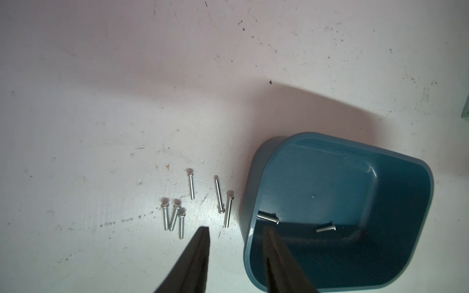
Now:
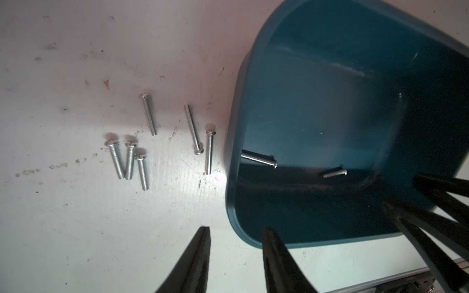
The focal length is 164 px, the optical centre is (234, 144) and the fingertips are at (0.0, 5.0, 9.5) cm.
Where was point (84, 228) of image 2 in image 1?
[133, 267]
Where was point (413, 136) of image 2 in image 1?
[387, 200]
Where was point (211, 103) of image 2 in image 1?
[232, 176]
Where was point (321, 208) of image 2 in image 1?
[315, 259]
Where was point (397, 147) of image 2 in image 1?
[375, 209]
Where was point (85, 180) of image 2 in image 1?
[142, 230]
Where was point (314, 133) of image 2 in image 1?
[308, 197]
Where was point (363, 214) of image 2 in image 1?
[350, 266]
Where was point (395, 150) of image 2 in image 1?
[374, 210]
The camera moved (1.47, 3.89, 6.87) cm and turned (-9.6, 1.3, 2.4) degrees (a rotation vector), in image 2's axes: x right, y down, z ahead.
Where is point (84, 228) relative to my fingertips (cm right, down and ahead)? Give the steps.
Match in image 1: (133, 267)
Lens distortion: small
Without the rotation = (133, 267) rotated by (9.6, -1.3, -2.4) degrees = (143, 233)
Parallax in x = 143 - 84 = 59 px
Pixels from centre = 143 - 234 = -91 px
Depth = (focal length · move right - pixels from centre · move ahead) / parallax = (164 · 1.47 - (-91) · 6.87) / 59 = (241.08 - (-625.17)) / 59 = 866.25 / 59 = 14.7 cm
Right of the camera ≈ -13.5 cm
Down from the camera ≈ 7.1 cm
From the fingertips = (right, down, depth) - fingertips = (-13.5, 7.1, 14.7) - (0.0, 5.0, 9.5) = (-13.5, 2.1, 5.2) cm
Would the fingertips close on that exact spot? no
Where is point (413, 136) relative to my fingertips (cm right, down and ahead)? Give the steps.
Match in image 1: (387, 200)
Lens distortion: small
Without the rotation = (387, 200) rotated by (9.6, -1.3, -2.4) degrees = (376, 164)
Parallax in x = 376 - 413 = -37 px
Pixels from centre = 376 - 234 = 142 px
Depth = (focal length · move right - pixels from centre · move ahead) / parallax = (164 · 1.47 - 142 · 6.87) / (-37) = (241.08 - 975.54) / (-37) = -734.46 / (-37) = 19.9 cm
Right of the camera = (x - centre x) · depth / focal length = (413 - 234) · 19.9 / 164 = 21.7 cm
Down from the camera = (y - centre y) · depth / focal length = (136 - 144) · 19.9 / 164 = -1.0 cm
From the fingertips = (right, down, depth) - fingertips = (21.7, -1.0, 19.9) - (0.0, 5.0, 9.5) = (21.7, -6.0, 10.4) cm
Would the fingertips close on that exact spot? no
